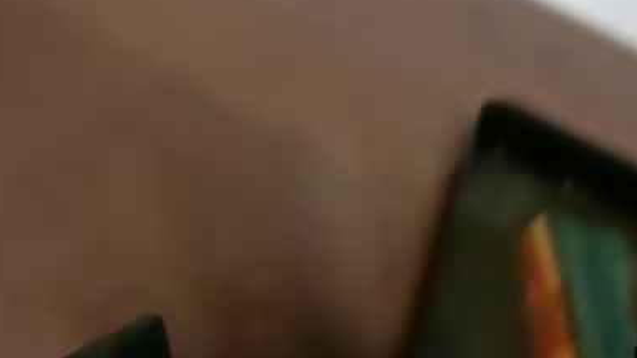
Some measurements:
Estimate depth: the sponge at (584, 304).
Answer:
9.5 in
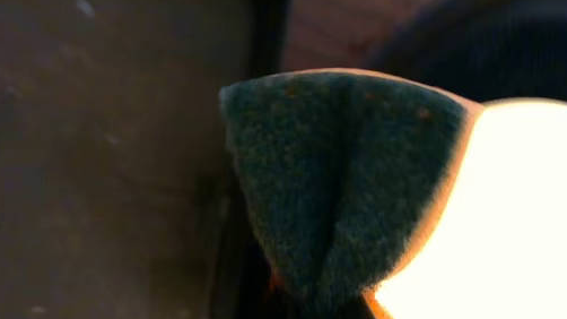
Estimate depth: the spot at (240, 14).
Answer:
5.2 in
